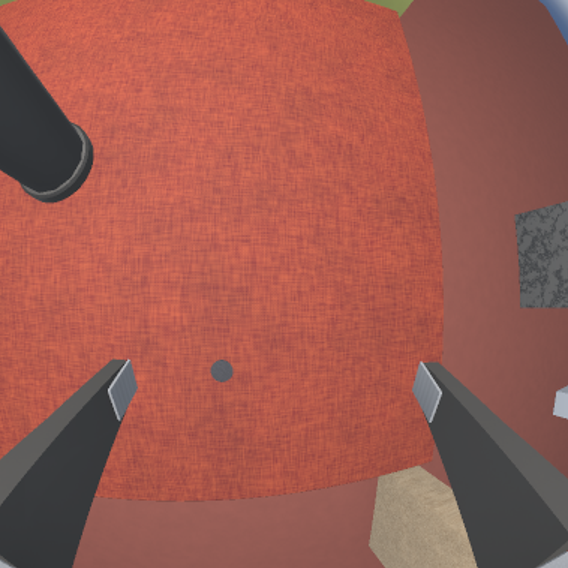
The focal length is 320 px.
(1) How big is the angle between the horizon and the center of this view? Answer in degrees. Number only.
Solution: 77
